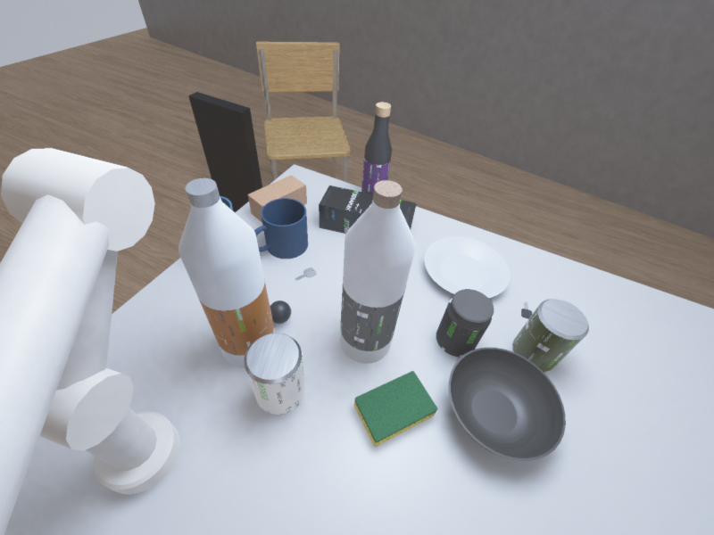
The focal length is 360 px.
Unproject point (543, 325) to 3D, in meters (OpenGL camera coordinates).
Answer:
(0.276, -0.085, -0.527)

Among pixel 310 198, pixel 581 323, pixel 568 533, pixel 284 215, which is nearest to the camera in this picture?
pixel 568 533

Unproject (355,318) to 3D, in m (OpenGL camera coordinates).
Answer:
(-0.002, -0.072, -0.500)

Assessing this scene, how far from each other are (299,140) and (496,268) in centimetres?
149.9

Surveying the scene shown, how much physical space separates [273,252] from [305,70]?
157.0 centimetres

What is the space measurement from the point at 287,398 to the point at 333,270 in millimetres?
292

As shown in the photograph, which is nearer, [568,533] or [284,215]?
[568,533]

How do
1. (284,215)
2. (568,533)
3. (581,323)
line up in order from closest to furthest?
(568,533)
(581,323)
(284,215)

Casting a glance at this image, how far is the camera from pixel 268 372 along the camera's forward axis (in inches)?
17.56

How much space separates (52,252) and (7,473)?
132mm

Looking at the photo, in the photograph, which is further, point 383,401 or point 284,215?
point 284,215

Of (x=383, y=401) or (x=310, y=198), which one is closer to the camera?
(x=383, y=401)

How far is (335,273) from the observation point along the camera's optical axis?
27.99 inches

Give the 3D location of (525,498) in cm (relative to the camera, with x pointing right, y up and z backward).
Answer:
(22.0, -30.3, -46.6)

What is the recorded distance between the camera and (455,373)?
53.7 centimetres

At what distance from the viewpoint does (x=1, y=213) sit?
80.97 inches

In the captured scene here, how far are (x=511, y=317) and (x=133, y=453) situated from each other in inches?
24.15

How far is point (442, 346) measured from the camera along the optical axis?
59.9 centimetres

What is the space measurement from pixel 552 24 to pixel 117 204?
2.683m

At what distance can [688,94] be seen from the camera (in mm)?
1979

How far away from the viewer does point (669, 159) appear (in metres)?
2.195

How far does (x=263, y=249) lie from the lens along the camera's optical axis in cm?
71.0

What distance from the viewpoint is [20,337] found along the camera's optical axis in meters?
0.206
